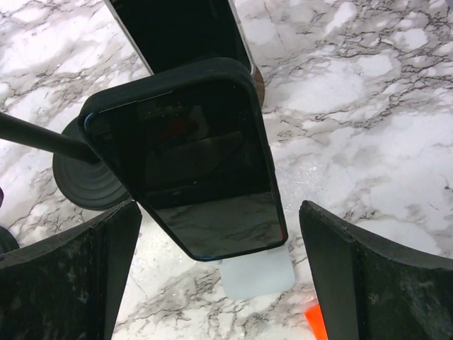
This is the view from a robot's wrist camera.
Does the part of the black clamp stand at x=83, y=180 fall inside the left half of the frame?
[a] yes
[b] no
a
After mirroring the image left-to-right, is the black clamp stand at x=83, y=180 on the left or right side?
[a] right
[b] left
a
